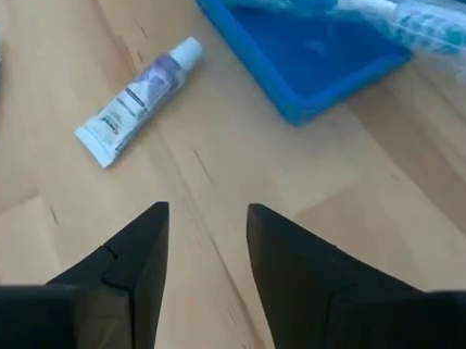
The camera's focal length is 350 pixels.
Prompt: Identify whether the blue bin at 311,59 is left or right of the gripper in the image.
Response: Right.

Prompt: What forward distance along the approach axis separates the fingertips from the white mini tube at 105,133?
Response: 12.7 centimeters.

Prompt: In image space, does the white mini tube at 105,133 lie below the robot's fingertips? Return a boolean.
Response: False.

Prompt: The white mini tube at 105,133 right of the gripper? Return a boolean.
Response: False

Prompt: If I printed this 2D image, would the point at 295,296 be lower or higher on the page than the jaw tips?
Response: Lower.

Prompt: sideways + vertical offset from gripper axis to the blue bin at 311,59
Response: Right by 7.4 centimeters, up by 3.4 centimeters.

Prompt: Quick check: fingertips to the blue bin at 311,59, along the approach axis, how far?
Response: 14.2 centimeters.

